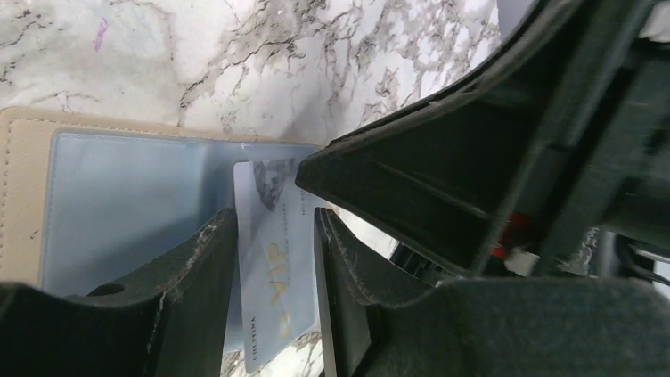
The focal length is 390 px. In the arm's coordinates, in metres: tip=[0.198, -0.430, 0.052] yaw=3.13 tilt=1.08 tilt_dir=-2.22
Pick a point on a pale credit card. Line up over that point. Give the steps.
Pale credit card: pixel (274, 205)
Where the gripper would land: (251, 211)
Error right in the picture: about 0.014 m
Error up in the picture: about 0.001 m
Picture right, in the arm's axes = (cos(yaw), sin(yaw)) = (cos(3.13), sin(3.13)) = (-1.000, 0.012)
Picture up, in the arm's axes = (-sin(yaw), cos(yaw)) = (-0.012, -1.000)
Move = error right * picture right + error up * picture up = 0.014 * (-1.000, 0.012) + 0.001 * (-0.012, -1.000) = (-0.014, -0.001) m
Target = tip + move = (0.198, -0.430) + (-0.014, -0.001) = (0.184, -0.431) m
Distance to move = sqrt((-0.014)^2 + (-0.001)^2) = 0.014 m
Lined up to begin with (within 0.02 m)? 0.014 < 0.02, so yes
